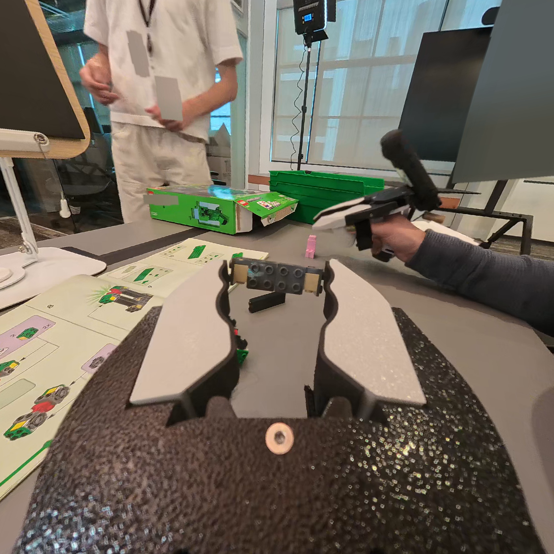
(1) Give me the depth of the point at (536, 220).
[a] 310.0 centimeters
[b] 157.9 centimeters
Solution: [a] 310.0 centimeters
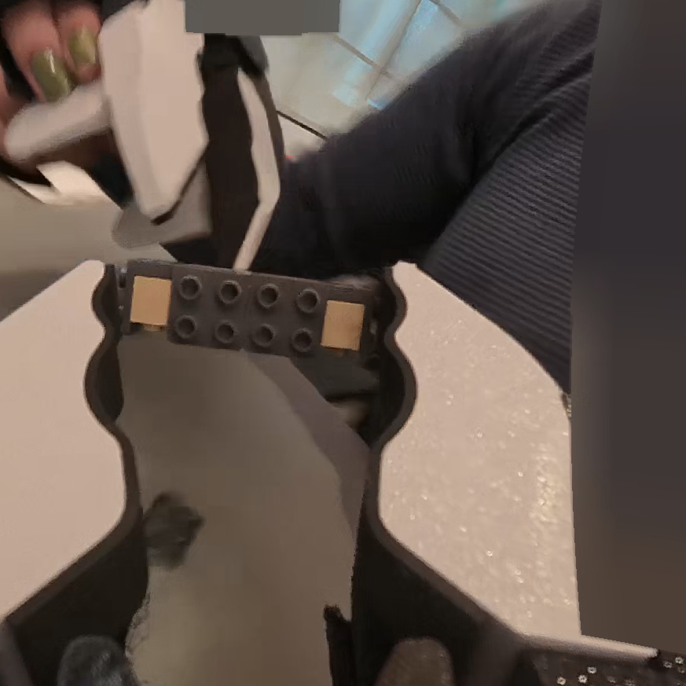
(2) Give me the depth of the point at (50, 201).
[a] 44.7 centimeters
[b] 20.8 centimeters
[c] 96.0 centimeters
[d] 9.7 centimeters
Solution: [a] 44.7 centimeters
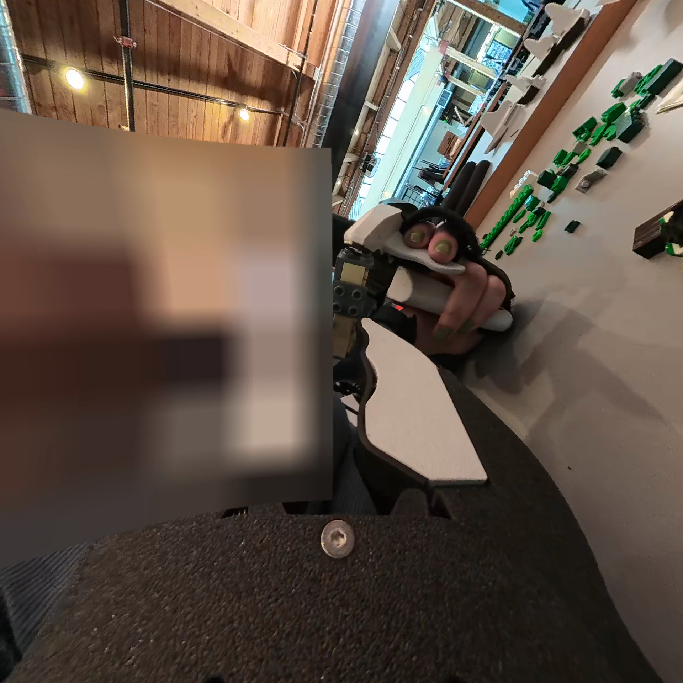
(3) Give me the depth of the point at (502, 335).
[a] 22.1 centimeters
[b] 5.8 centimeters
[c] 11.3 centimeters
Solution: [a] 22.1 centimeters
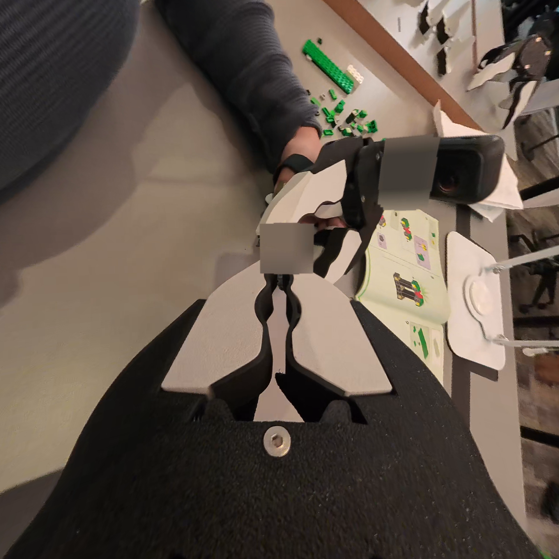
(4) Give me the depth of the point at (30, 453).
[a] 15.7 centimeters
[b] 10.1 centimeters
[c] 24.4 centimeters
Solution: [a] 15.7 centimeters
